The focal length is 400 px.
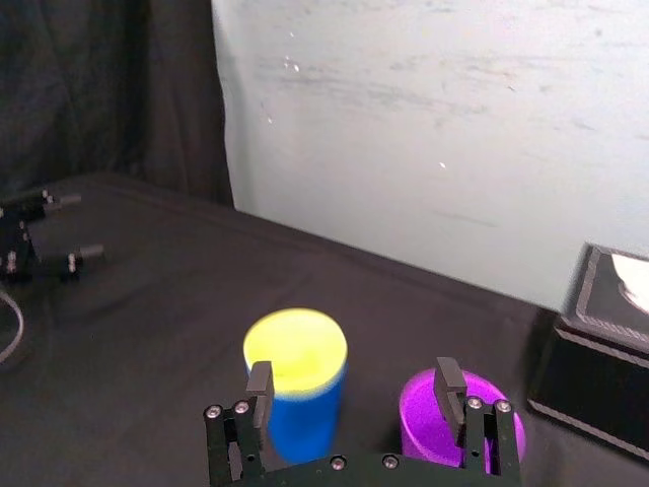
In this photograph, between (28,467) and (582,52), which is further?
(582,52)

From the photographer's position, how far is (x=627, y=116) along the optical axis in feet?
1.689

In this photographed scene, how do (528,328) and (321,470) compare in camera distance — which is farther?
(528,328)

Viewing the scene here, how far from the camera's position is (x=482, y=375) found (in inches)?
13.61

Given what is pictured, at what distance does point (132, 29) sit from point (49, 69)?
6.50 inches

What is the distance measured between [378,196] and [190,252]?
403mm

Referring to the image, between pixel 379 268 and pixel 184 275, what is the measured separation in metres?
0.239

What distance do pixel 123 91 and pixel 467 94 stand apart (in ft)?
2.114

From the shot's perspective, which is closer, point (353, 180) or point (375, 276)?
point (375, 276)

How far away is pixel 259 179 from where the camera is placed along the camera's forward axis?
3.216 ft

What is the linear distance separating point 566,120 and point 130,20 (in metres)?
0.766

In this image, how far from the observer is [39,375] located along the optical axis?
35.0 centimetres

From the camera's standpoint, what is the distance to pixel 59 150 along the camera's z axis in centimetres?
74.3

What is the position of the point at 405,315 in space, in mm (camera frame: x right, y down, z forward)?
(80, 68, 416)

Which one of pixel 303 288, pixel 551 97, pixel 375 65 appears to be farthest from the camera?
pixel 375 65

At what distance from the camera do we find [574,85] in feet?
1.751

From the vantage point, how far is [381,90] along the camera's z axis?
0.698 meters

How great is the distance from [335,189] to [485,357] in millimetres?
556

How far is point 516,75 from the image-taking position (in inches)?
22.40

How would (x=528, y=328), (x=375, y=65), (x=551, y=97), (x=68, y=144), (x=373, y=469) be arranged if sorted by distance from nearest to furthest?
1. (x=373, y=469)
2. (x=528, y=328)
3. (x=551, y=97)
4. (x=375, y=65)
5. (x=68, y=144)

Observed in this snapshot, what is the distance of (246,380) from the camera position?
344 mm

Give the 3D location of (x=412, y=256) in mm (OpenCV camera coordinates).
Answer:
(170, 13, 813)

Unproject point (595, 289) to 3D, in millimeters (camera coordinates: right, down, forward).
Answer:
(198, 29, 294)
